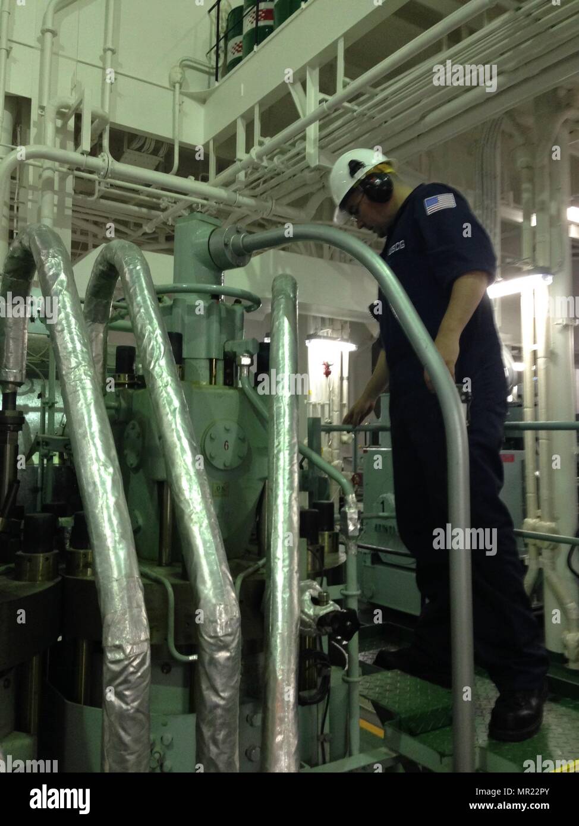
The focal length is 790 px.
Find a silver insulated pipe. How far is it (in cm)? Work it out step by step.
Location: (183, 497)
Edge pixels: (121, 240), (237, 769)
Size in pixels = √((237 - 121)² + (769 - 240)²) = 542 px
True size ≈ 113.5 cm
Depth = focal length × true size / size in pixels = 790 × 113.5 / 542 = 165.4 cm
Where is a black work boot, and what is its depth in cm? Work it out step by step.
Location: (413, 666)
Edge pixels: (377, 653), (452, 679)
Size in pixels = √((452 - 377)² + (679 - 653)²) = 79 px
True size ≈ 26.7 cm
Depth = focal length × true size / size in pixels = 790 × 26.7 / 79 = 267.0 cm
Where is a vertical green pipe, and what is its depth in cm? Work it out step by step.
Location: (352, 652)
Edge pixels: (351, 538), (352, 754)
Size in pixels = √((352 - 351)² + (754 - 538)²) = 216 px
True size ≈ 65.7 cm
Depth = focal length × true size / size in pixels = 790 × 65.7 / 216 = 240.3 cm
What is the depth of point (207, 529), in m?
1.640
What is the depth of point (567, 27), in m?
3.419
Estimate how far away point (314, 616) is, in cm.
193.8
